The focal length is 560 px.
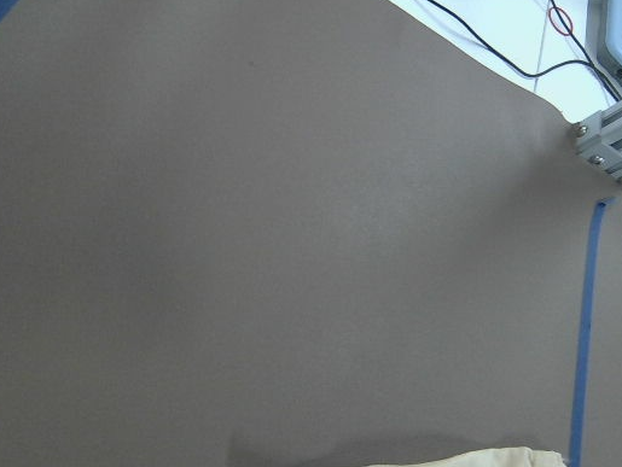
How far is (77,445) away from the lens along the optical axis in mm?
232

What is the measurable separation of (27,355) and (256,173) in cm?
14.3

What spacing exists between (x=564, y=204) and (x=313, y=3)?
0.764 ft

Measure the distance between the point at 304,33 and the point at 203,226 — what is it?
6.04 inches

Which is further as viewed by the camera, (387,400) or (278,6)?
(278,6)

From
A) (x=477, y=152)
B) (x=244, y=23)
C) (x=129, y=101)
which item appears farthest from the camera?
(x=477, y=152)

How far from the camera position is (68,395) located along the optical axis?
0.237 meters

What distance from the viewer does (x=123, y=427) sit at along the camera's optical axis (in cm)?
24.2

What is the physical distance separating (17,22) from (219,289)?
0.165 metres

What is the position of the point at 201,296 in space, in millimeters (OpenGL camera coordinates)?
(-53, -31, -275)

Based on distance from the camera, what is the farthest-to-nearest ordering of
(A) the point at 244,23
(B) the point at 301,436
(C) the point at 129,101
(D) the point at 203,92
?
(A) the point at 244,23 > (D) the point at 203,92 > (C) the point at 129,101 > (B) the point at 301,436

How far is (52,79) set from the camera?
0.921 ft

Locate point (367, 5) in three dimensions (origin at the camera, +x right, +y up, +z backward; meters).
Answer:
(0.040, 0.161, -0.396)

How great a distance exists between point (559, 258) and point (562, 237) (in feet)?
0.062

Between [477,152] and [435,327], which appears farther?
[477,152]

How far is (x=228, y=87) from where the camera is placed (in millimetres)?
323

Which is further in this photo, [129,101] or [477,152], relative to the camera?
[477,152]

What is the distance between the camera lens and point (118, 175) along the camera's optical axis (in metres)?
0.278

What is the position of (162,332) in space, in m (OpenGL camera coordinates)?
(-0.068, -0.046, -0.262)

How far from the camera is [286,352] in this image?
0.930 feet

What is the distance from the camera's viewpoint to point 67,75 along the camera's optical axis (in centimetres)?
28.5

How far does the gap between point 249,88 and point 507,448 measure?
25.6 cm

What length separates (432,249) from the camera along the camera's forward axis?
0.347 m
